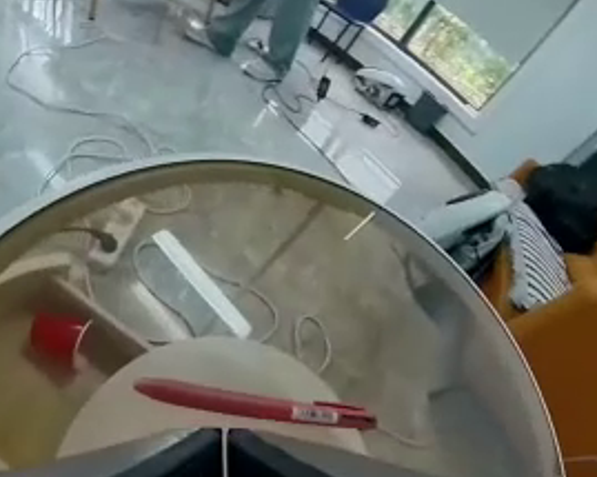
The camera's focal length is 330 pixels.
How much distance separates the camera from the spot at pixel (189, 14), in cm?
187.1 centimeters.

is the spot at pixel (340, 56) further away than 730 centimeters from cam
No.

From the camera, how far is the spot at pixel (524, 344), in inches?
30.3 inches.

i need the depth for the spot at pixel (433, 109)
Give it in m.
2.705 meters.

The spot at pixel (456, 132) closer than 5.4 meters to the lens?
Yes.

